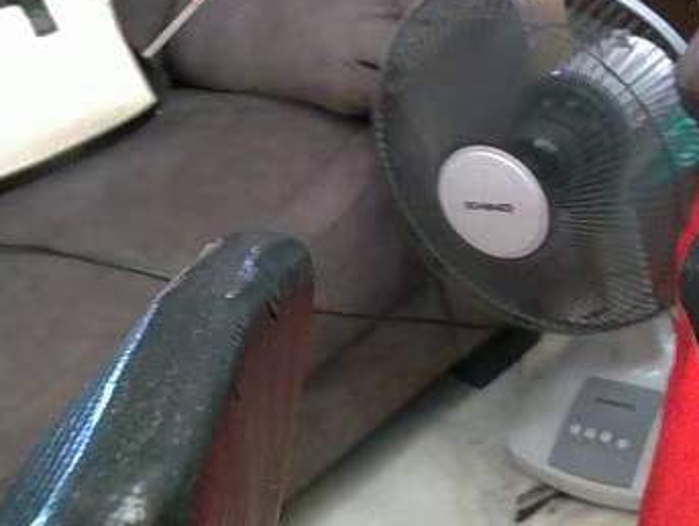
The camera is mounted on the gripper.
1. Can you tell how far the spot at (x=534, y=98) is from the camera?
660 mm
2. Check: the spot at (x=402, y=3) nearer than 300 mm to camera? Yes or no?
No
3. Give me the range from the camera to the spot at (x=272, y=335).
85 mm
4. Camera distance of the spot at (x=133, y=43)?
1159 mm
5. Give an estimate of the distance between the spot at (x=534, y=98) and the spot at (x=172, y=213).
368 mm
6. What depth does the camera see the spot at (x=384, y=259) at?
863 mm
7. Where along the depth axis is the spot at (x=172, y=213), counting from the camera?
820 mm
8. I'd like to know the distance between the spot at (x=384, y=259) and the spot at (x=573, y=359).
299 mm
